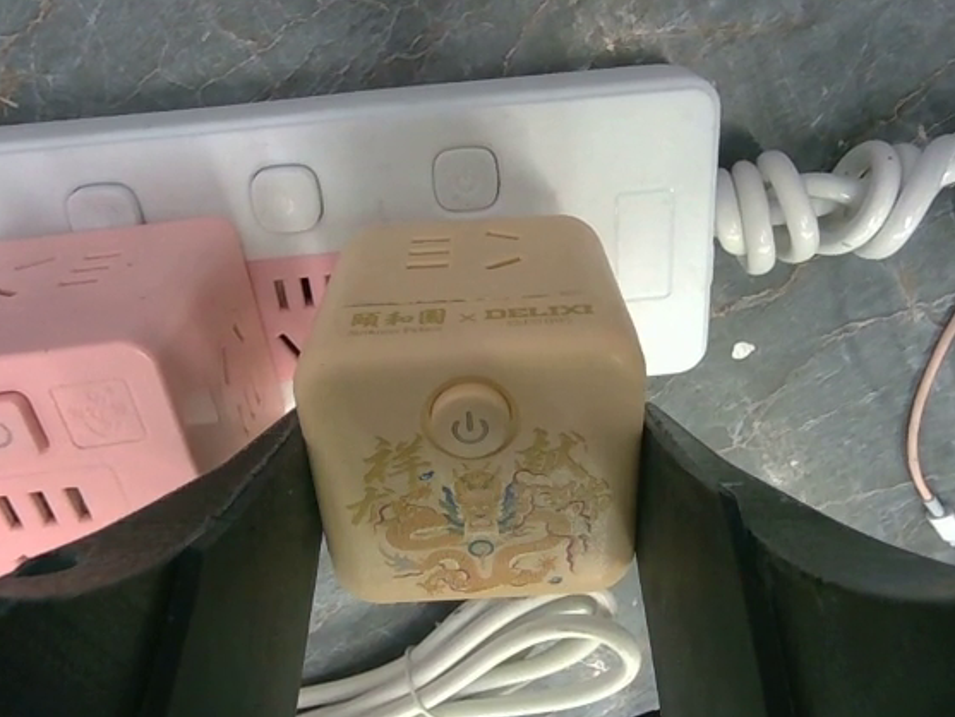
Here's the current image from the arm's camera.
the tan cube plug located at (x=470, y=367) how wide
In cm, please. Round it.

Looks like 6 cm.

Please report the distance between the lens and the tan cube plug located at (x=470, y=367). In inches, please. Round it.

Somewhere near 5 in.

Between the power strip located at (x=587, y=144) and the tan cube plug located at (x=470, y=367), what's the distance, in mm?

Roughly 78 mm in a straight line.

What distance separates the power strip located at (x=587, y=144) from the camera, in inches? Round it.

It's about 7 in away.

